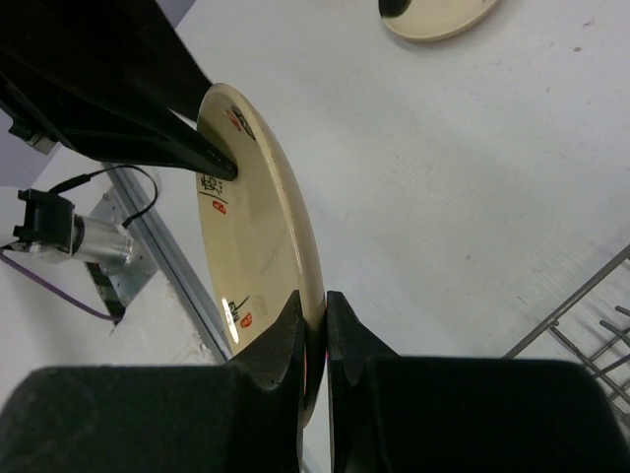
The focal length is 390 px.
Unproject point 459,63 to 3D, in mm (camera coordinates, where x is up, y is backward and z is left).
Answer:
(195, -427, -155)

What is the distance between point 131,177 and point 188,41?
251mm

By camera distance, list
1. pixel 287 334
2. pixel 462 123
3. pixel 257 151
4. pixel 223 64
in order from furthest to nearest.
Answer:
1. pixel 223 64
2. pixel 462 123
3. pixel 257 151
4. pixel 287 334

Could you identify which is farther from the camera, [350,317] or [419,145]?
[419,145]

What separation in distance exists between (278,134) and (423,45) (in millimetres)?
210

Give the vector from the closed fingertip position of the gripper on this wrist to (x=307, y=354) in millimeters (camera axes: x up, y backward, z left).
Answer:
(-11, 34, 2)

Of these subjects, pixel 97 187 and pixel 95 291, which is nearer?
pixel 95 291

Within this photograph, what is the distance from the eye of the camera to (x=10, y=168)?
73.2cm

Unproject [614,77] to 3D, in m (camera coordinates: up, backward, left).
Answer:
(0.150, -0.355, -0.274)

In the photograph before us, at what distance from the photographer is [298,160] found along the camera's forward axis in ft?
1.638

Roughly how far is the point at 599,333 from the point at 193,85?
14.25 inches

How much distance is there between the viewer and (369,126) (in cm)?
46.2

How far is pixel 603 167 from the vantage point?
0.345 m

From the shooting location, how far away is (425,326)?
0.388m

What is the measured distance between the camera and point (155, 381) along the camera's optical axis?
33 mm

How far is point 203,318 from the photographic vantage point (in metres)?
0.518

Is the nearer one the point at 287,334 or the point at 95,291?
the point at 287,334

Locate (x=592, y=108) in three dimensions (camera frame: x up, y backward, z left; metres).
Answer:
(0.122, -0.359, -0.255)

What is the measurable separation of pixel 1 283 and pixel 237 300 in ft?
2.588

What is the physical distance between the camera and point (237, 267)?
0.227 meters

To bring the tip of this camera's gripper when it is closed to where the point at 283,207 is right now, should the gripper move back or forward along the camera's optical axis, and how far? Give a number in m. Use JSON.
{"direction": "back", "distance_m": 0.029}

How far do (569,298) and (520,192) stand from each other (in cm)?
10.8

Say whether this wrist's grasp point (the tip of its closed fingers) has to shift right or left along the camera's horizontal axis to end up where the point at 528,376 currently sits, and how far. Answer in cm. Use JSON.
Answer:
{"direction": "right", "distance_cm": 2.0}

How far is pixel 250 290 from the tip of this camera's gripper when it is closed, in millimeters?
83

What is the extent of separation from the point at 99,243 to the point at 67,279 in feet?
0.561

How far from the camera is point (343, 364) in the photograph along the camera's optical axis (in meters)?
0.077

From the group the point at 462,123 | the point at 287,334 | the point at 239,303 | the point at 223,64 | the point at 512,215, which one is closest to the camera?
the point at 287,334
